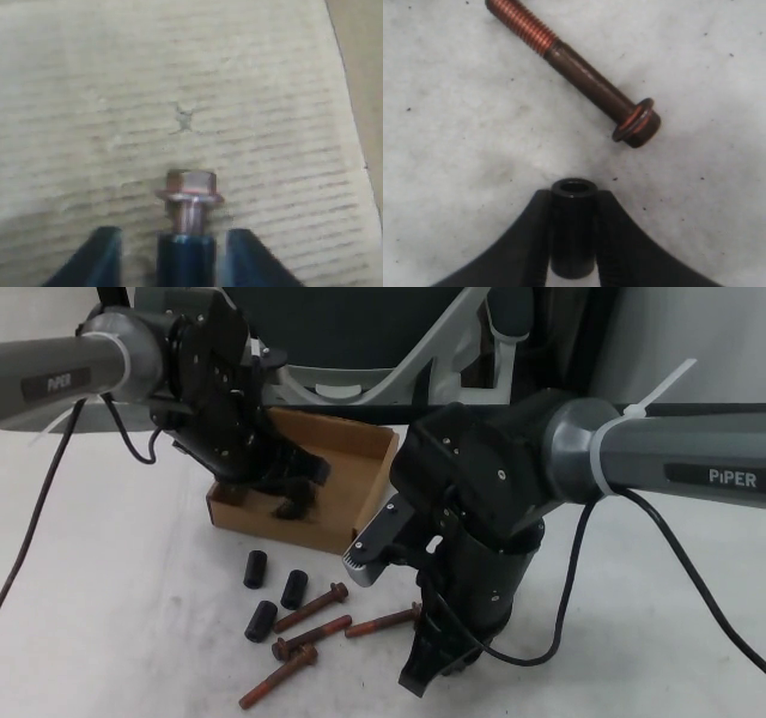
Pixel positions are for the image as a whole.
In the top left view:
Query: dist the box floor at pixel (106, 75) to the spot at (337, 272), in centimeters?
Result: about 10.3 centimeters
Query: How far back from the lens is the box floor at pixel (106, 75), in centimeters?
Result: about 15.0 centimeters
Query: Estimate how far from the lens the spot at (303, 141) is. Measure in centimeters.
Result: about 16.5 centimeters
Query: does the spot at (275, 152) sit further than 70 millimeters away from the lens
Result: yep
